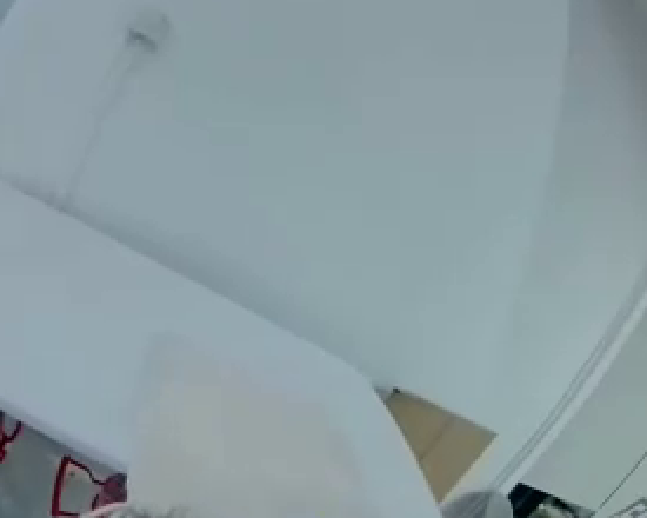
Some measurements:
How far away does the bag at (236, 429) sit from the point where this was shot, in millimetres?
344 mm

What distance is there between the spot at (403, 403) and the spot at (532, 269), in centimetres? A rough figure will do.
65 cm

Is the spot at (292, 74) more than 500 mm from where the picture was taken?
Yes

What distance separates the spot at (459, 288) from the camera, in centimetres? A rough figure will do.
108 cm

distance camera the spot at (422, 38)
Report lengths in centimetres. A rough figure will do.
93 cm

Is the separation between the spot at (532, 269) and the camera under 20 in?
No

